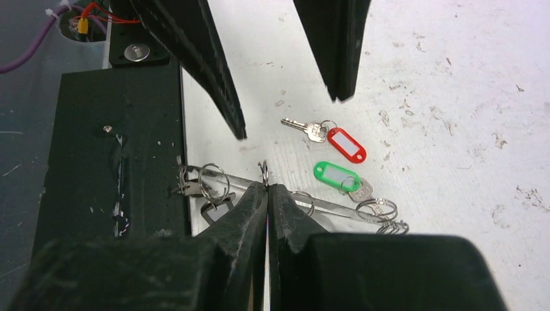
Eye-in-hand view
Pixel column 60, row 133 lies at roughly 11.6 in from the camera.
Seen from the camera, pixel column 334, row 217 lies at a depth of 10.7 in.
Pixel column 214, row 13 sits 15.4 in from the camera.
From the camera, pixel column 446, row 75 is more distant than pixel column 501, row 168 by 2.2 in.
The estimated distance from pixel column 418, row 212 to pixel column 501, row 168 is 4.6 in.
Seen from the camera, pixel column 513, row 104 lies at a depth of 13.6 in.
In this image, the depth of pixel column 418, row 212 is roughly 11.0 in.
The estimated distance from pixel column 513, row 104 to pixel column 214, row 13 is 16.0 in.
